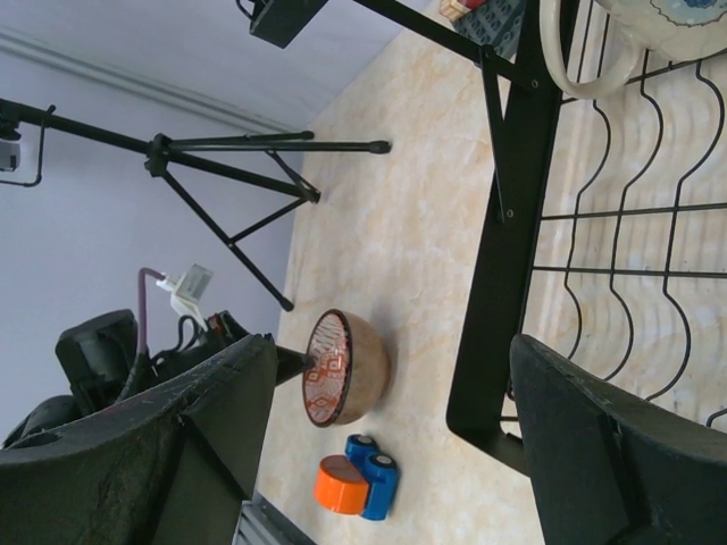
Someone facing the camera is told to glance toward the mug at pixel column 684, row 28. With 12 o'clock straight ahead, should they glance nearer 9 o'clock or 3 o'clock?
Options: 9 o'clock | 3 o'clock
9 o'clock
If someone accidentally deleted half the image and the mug survived, which half went, left or right?
Options: right | left
left
